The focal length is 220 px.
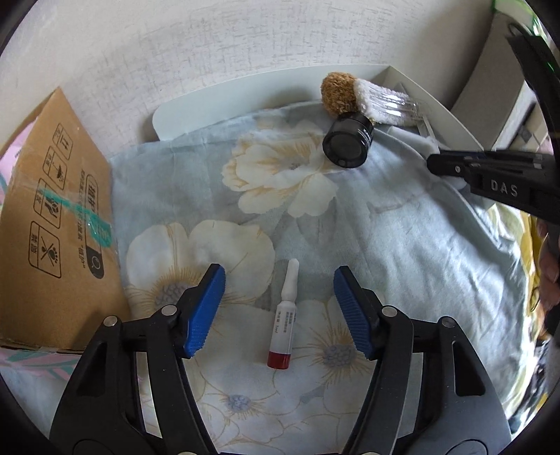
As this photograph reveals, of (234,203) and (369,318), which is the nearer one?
(369,318)

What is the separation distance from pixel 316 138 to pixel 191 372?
223mm

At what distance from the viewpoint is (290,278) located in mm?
138

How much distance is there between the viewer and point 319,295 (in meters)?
0.138

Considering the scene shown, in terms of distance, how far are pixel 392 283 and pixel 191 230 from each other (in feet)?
0.514

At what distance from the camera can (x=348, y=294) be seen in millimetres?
97

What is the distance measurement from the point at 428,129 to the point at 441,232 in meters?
0.124

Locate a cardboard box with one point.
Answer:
[53,224]

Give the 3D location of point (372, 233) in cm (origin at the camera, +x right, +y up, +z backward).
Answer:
(6.8, -0.7, -14.9)

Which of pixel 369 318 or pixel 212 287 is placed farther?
pixel 212 287

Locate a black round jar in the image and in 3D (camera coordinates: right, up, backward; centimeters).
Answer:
(347,141), at (5.5, 6.7, -16.1)

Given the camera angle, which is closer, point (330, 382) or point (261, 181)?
point (330, 382)

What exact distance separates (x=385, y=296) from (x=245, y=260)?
0.104 m

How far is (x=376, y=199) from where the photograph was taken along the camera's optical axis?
0.162 m

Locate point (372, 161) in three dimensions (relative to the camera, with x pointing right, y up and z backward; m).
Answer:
(0.086, 0.058, -0.180)

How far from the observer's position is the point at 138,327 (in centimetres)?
7.0

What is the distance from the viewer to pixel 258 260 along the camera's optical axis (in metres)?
0.152

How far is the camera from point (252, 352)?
0.120 metres

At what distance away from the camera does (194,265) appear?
0.146 metres
